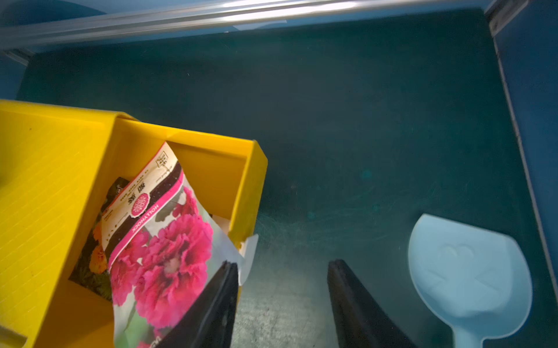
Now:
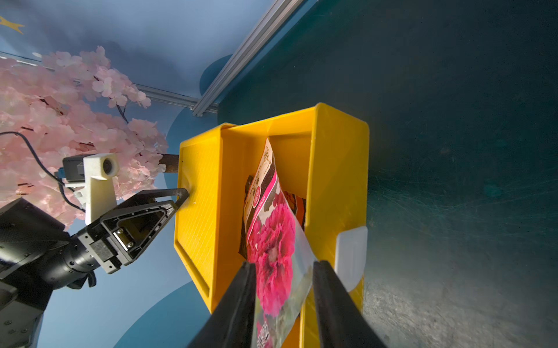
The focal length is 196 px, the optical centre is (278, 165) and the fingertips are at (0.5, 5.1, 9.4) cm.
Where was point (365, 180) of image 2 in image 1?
[258, 200]
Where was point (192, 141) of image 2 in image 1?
[26, 108]
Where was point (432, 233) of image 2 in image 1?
[277, 243]
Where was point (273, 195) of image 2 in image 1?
[173, 205]
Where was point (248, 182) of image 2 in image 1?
[116, 186]
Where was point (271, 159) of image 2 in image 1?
[173, 167]
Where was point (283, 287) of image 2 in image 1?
[190, 294]
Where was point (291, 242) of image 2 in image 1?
[206, 250]
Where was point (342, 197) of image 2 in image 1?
[247, 213]
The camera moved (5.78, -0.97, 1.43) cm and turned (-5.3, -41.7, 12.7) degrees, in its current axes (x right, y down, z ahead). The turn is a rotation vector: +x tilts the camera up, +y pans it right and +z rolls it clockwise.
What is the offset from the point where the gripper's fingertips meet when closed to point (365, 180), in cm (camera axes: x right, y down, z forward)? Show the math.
In image 1: (258, 200)
Lens distortion: small
Corrected for the turn = (258, 200) rotated by (5.3, 41.7, -12.7) degrees = (427, 172)
Disparity in x = 427 - 365 = 62 px
Pixels from centre = 427 - 278 = 149 px
Depth = (focal length × move right - pixels from centre × move ahead) / disparity = (196 × 5.78 - 149 × 1.43) / 62 = (1132.88 - 213.07) / 62 = 919.81 / 62 = 14.8 cm
Right of the camera = (x - centre x) × depth / focal length = (365 - 278) × 14.8 / 196 = 6.6 cm
Down from the camera = (y - centre y) × depth / focal length = (180 - 165) × 14.8 / 196 = 1.1 cm
Offset = (right, down, depth) - fingertips = (6.6, 1.1, 14.8) - (0.5, 5.1, 9.4) = (6.1, -4.0, 5.4) cm
Between the fingers? no
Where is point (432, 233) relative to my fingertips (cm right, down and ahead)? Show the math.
In image 1: (277, 243)
Lens distortion: small, but non-square pixels can throw off triangulation
Depth by eye ≈ 23.9 cm
Right of the camera ≈ 18.8 cm
Down from the camera ≈ 7.9 cm
Offset = (right, down, depth) - fingertips = (18.8, 7.9, 23.9) - (0.5, 5.1, 9.4) = (18.3, 2.8, 14.5) cm
Between the fingers? no
